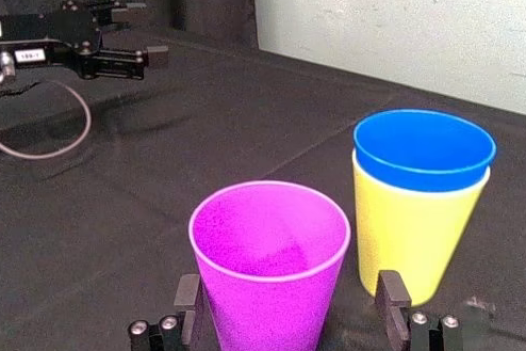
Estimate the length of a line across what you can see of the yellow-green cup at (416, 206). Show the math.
Real size: about 5.5 cm
Edges: (353, 189), (468, 220)
Size in the image = sqrt((468 - 353)^2 + (220 - 189)^2) = 119 px
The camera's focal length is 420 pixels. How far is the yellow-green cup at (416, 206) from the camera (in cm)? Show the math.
Distance from the camera = focal length * real size / size in the image = 420 * 5.5 / 119 = 19.4 cm
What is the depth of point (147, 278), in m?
0.26
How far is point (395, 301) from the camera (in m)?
0.16
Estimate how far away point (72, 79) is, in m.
0.58
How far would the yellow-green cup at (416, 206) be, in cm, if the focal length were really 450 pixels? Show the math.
Distance from the camera = focal length * real size / size in the image = 450 * 5.5 / 119 = 20.8 cm
